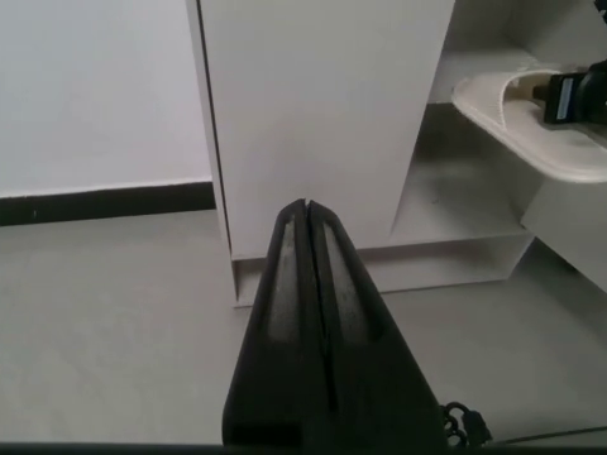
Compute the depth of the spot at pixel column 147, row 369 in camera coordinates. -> That's 55.7 cm.
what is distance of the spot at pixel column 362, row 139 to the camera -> I'd estimate 44.0 cm.
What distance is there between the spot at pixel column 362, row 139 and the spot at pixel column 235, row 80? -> About 14.8 cm apart.
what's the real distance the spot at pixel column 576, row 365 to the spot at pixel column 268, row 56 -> The distance is about 60.4 cm.
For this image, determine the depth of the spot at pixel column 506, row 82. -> Approximately 38.8 cm.
